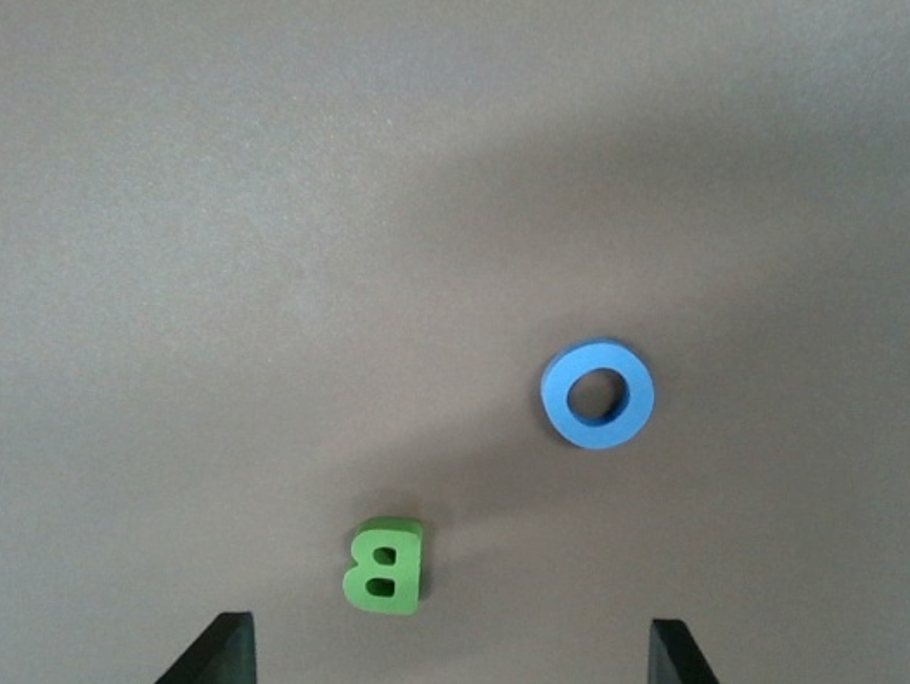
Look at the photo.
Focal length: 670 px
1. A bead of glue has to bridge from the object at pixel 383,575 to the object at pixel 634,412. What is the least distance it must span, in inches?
Roughly 2.1 in
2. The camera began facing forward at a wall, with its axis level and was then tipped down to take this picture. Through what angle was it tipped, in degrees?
Roughly 77 deg
